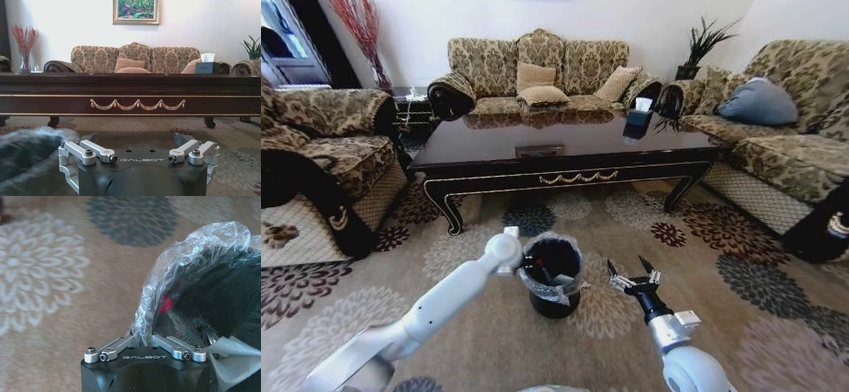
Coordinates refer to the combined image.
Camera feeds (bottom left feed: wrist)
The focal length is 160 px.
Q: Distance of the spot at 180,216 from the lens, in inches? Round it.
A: Looks like 27 in.
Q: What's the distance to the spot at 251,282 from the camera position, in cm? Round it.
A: Roughly 21 cm from the viewpoint.
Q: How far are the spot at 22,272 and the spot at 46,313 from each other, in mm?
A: 157 mm or so.
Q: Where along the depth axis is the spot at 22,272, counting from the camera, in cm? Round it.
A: 49 cm from the camera.
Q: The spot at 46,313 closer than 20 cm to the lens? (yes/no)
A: no
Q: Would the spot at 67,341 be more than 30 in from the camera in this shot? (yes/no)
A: no
